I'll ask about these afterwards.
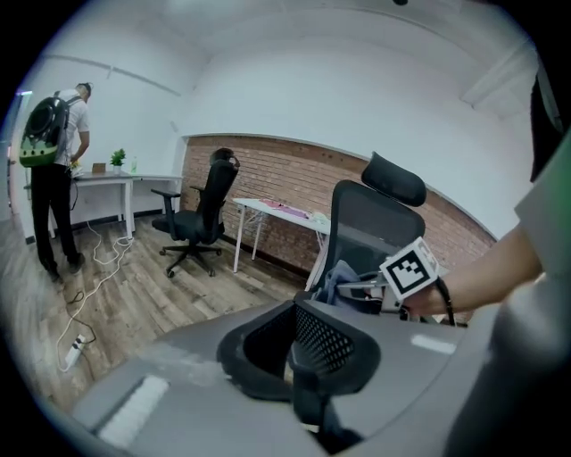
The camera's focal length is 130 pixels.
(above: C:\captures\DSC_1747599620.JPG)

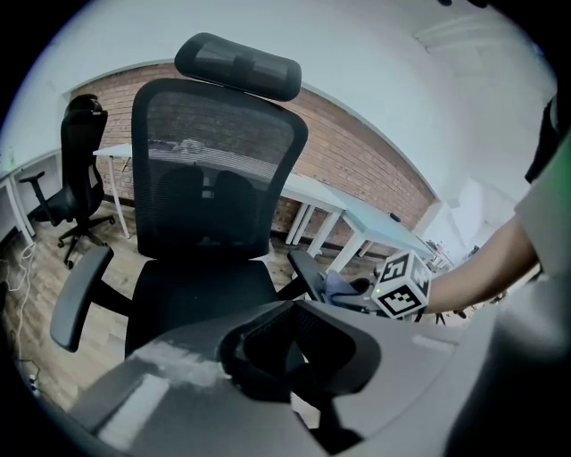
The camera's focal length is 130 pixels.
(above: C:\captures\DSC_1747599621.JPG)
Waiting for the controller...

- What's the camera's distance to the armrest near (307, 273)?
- 35.9 cm
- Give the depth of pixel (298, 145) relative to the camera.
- 38.3 cm
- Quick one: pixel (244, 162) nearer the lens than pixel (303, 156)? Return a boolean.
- True
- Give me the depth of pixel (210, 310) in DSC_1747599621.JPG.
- 33.3 cm
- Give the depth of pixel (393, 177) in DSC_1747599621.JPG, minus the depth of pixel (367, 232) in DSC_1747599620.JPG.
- 79.7 cm
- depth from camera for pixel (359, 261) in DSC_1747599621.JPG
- 179.0 cm
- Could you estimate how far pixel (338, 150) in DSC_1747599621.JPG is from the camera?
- 104.7 cm
